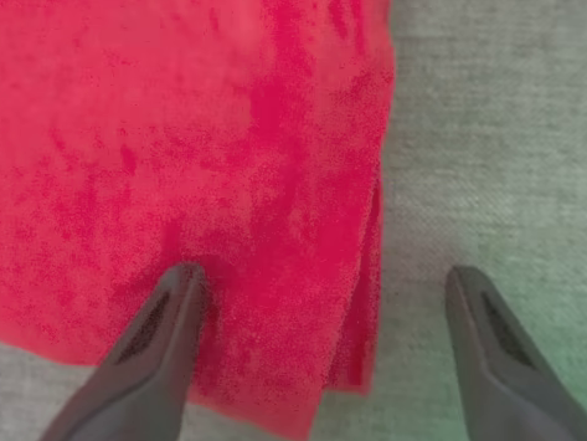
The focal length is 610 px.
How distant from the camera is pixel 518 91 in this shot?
10.6 cm

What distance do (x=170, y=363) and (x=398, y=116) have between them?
0.058 metres

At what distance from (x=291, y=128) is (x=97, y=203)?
39 millimetres

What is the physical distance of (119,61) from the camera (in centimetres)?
11.4

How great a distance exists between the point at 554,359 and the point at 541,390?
2.8 cm

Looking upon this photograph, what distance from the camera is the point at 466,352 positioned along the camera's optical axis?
90mm

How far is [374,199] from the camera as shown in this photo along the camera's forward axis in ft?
0.352

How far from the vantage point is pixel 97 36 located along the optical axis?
115 millimetres

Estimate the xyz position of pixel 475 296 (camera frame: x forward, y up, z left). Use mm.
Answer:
(95, -12, -28)

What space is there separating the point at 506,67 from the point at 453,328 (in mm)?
47

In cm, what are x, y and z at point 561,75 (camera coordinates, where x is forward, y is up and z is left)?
(10.5, 2.5, -4.7)

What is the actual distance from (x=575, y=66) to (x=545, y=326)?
0.045m

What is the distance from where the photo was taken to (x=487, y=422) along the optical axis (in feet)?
0.272

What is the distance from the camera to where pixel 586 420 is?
75 millimetres

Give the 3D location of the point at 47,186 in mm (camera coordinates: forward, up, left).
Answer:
(118, 6, 46)

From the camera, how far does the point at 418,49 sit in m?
0.111

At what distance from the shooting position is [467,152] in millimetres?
108

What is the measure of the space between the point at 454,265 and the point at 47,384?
0.081 metres
